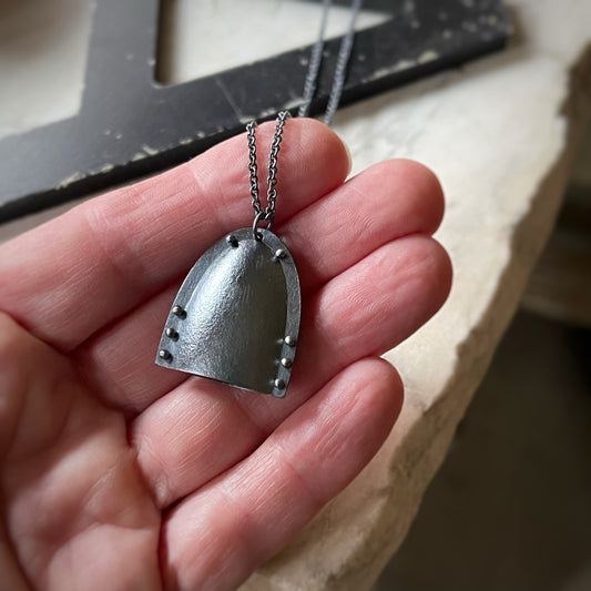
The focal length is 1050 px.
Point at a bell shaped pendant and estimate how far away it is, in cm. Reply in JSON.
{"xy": [236, 314], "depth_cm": 16.8}
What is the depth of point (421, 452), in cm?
18.2
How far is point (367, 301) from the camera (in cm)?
16.5
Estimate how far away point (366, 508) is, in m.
0.172
